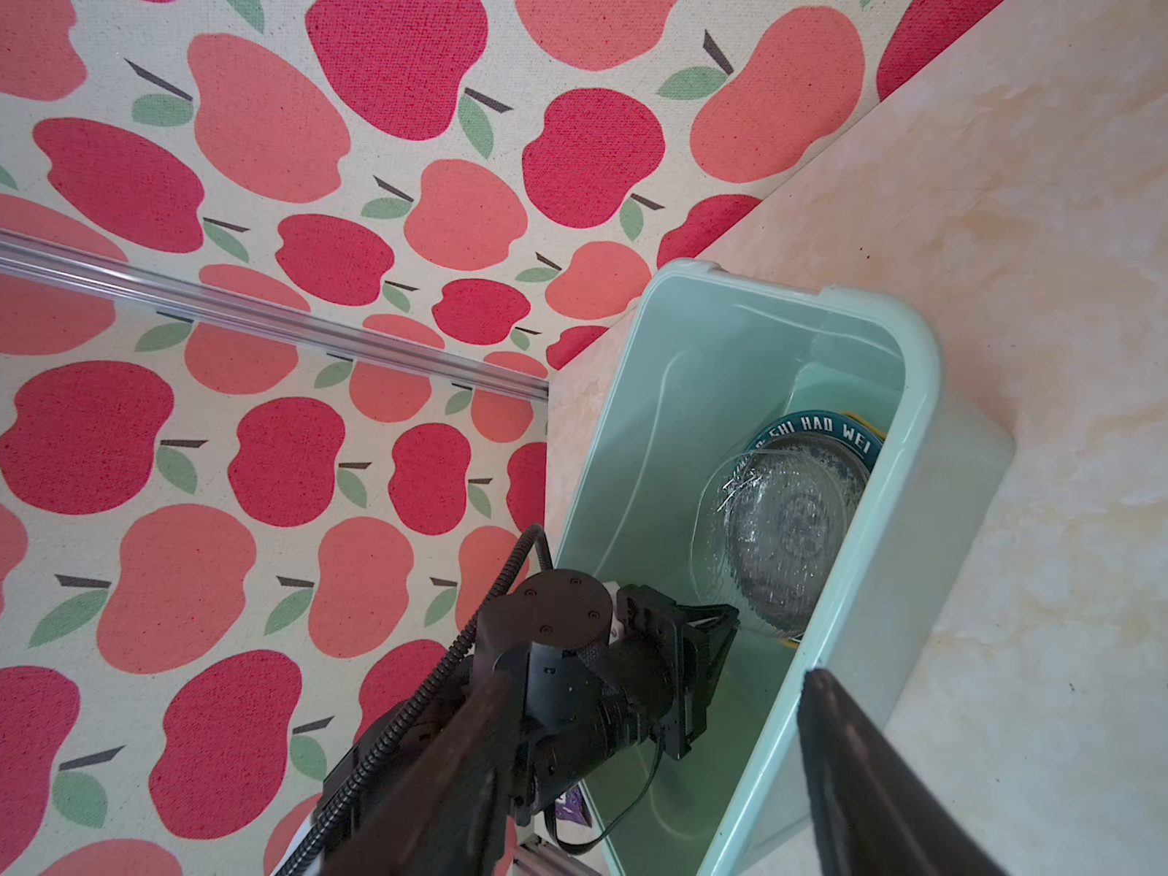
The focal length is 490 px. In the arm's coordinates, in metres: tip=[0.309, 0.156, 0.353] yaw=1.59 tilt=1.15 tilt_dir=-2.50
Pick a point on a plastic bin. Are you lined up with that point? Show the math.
Plastic bin: at (743, 351)
Spot straight below the gripper: (1100, 640)
Offset right in the image ≈ -0.181 m
Offset up in the image ≈ 0.231 m
Image right, in the arm's axes = (cos(yaw), sin(yaw)) = (cos(1.59), sin(1.59)) = (-0.019, 1.000)
Image up, in the arm's axes = (-sin(yaw), cos(yaw)) = (-1.000, -0.019)
Move = offset right × image right + offset up × image up = -0.181 × (-0.019, 1.000) + 0.231 × (-1.000, -0.019) = (-0.228, -0.185) m
New position = tip + move = (0.309, 0.156) + (-0.228, -0.185) = (0.081, -0.029) m
Distance to move = √((-0.228)² + (-0.185)²) = 0.294 m
Lined up (within 0.02 m)? 0.294 ≥ 0.02, so no
